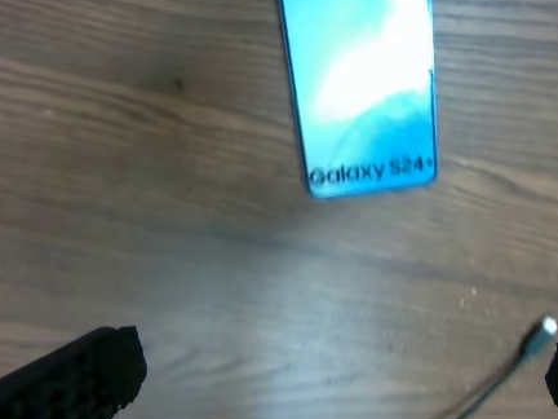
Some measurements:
- the spot at (358, 289) to the spot at (430, 175) depth separation: 4 cm
- the spot at (156, 239) to the phone @ (362, 88) depth separation: 5 cm
- farther from camera (the spot at (461, 85) vs the spot at (424, 248)): the spot at (424, 248)
